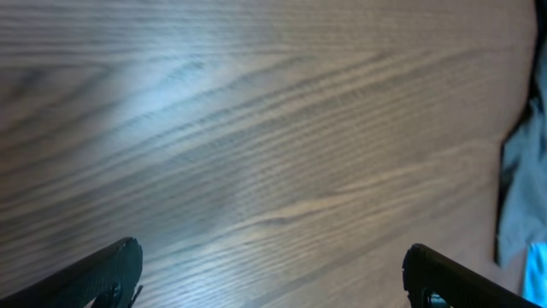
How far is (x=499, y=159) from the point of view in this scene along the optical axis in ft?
1.356

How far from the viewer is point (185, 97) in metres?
0.181

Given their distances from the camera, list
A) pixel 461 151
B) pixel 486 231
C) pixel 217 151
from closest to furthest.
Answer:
1. pixel 217 151
2. pixel 461 151
3. pixel 486 231

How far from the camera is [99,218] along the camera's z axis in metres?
0.167

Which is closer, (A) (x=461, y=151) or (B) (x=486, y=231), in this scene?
(A) (x=461, y=151)

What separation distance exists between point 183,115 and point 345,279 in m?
0.227

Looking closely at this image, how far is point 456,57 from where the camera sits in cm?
32.1

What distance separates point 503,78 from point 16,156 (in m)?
0.524

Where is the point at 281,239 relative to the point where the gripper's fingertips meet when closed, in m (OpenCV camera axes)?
(0.007, 0.038, 0.141)

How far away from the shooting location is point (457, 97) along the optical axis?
33.5 centimetres

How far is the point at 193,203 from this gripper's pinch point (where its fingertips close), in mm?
113

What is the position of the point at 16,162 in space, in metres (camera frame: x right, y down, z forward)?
(-0.136, 0.004, 0.144)

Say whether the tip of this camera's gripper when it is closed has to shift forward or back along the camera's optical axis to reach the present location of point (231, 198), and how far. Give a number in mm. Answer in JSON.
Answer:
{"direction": "forward", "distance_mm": 112}

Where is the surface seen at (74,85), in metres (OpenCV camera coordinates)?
(-0.110, -0.038, 0.151)

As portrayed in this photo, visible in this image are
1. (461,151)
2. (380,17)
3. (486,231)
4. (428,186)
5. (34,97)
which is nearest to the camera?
(34,97)

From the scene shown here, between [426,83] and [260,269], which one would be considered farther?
[426,83]

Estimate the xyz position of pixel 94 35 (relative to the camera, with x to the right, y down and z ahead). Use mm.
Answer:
(-100, -66, 152)

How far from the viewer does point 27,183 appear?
148 millimetres

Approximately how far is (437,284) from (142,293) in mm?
183

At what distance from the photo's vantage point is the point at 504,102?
1.294ft

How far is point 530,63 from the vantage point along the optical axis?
0.415 metres

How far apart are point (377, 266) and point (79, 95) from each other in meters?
0.312

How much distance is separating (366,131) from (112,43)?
21.5 centimetres

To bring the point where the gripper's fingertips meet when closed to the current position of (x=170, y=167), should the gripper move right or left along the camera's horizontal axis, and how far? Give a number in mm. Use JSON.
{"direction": "left", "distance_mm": 68}

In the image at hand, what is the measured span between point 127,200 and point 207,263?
0.075 meters

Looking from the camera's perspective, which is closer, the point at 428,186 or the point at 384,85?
the point at 384,85

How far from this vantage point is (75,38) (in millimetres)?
148
